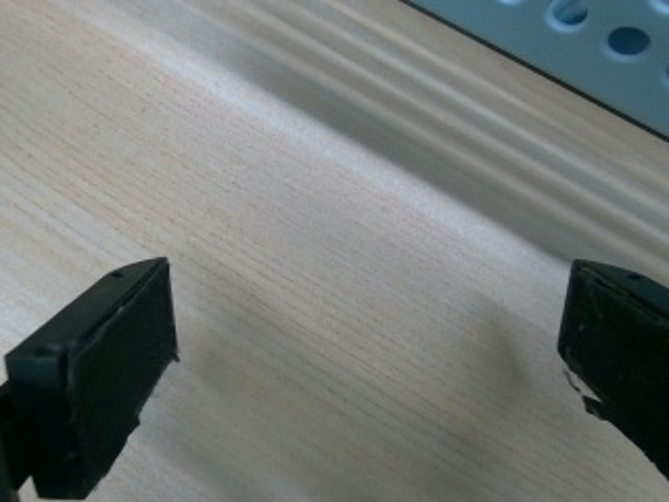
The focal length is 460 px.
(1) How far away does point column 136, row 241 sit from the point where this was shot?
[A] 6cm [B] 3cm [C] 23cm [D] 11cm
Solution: D
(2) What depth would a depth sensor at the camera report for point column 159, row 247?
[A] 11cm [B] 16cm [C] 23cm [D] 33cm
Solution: A
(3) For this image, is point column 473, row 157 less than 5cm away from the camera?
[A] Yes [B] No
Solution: B
